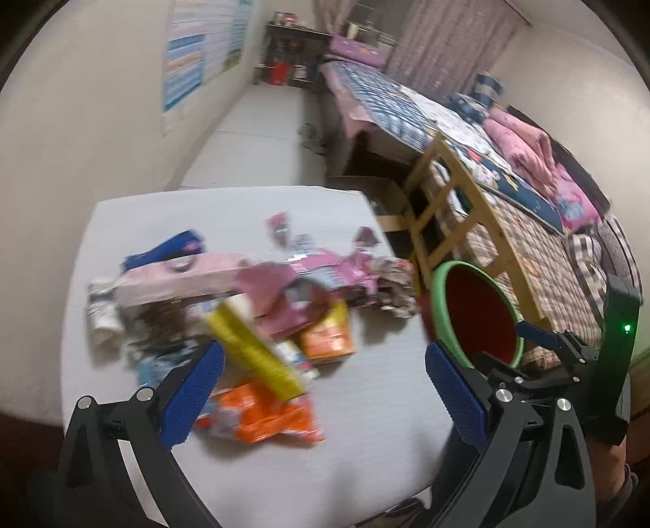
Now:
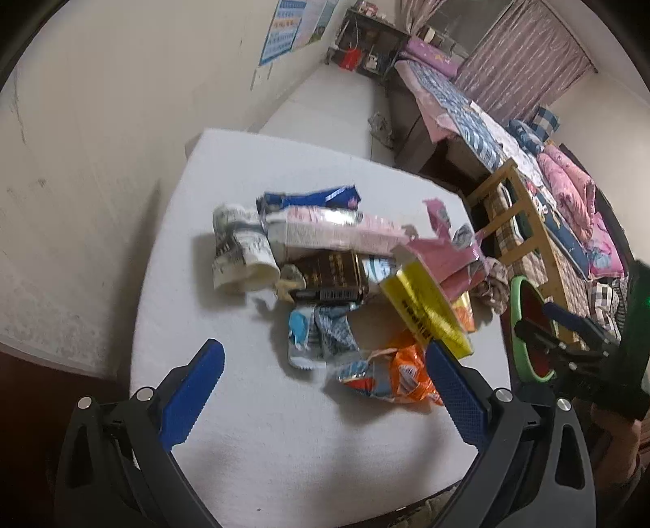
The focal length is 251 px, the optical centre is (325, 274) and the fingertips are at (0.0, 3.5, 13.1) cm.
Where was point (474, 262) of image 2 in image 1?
[295, 282]
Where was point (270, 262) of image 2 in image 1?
[107, 325]
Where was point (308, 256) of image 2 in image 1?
[148, 309]
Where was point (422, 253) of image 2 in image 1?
[250, 284]
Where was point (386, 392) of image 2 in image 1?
[228, 431]
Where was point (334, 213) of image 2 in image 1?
[166, 264]
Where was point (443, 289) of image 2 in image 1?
[267, 321]
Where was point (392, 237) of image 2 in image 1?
[221, 274]
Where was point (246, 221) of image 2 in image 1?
[99, 292]
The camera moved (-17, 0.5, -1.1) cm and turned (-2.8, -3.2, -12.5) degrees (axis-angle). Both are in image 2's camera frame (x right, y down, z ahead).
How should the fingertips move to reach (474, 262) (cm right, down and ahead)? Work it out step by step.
Match in image 1: (295, 282)
Lens distortion: too large to triangulate
Estimated depth ~ 23.0 cm
Right of the camera ~ 15.6 cm
Down from the camera ~ -1.3 cm
From the fingertips = (right, down, depth) - fingertips = (15.6, -1.3, 23.0) - (0.0, 3.5, 13.1) = (15.6, -4.8, 9.9) cm
Would closing now pinch that exact spot? no
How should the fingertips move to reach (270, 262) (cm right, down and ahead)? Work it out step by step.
Match in image 1: (107, 325)
Lens distortion: too large to triangulate
Estimated depth ~ 20.2 cm
Right of the camera = (x - centre x) * depth / focal length = (270 - 325) * 20.2 / 251 = -4.4 cm
Down from the camera = (y - centre y) * depth / focal length = (262 - 274) * 20.2 / 251 = -1.0 cm
From the fingertips = (right, down, depth) - fingertips = (-4.4, -1.0, 20.2) - (0.0, 3.5, 13.1) = (-4.4, -4.5, 7.1) cm
Would closing now pinch that exact spot? no
